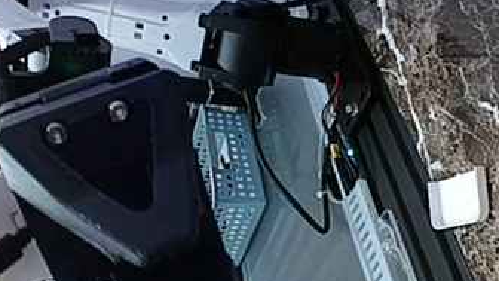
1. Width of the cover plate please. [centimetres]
3.5
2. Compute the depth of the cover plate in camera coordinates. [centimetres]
33.3
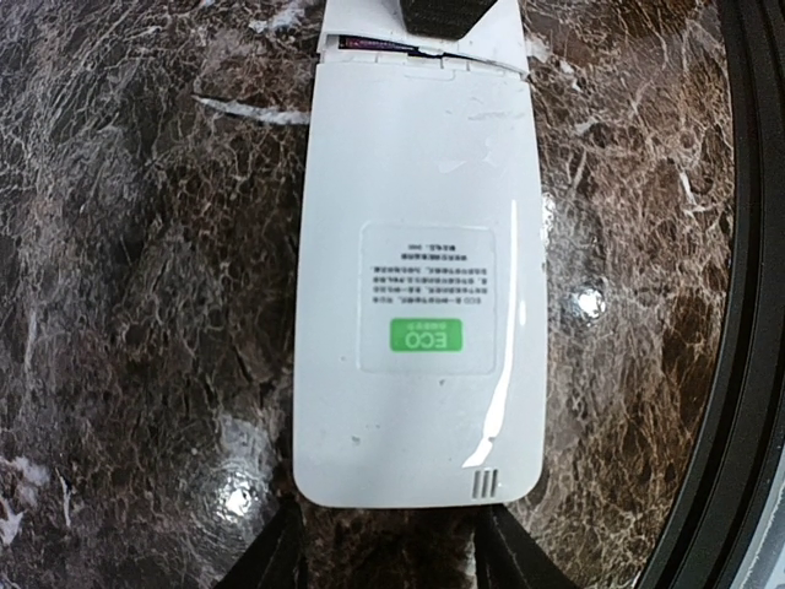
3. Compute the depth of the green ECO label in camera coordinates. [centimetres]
8.5
